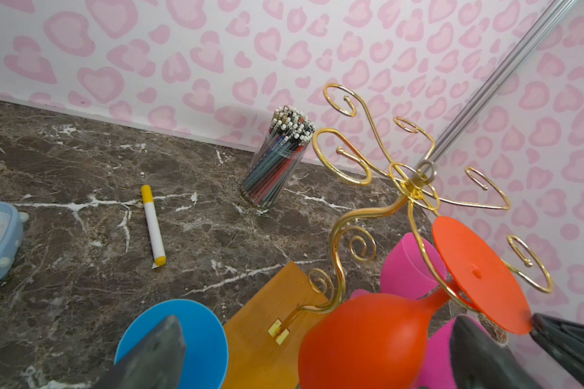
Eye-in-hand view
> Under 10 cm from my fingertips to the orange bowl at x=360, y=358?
Nope
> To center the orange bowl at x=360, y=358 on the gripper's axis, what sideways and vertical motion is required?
3.6 cm to the right, 13.3 cm down
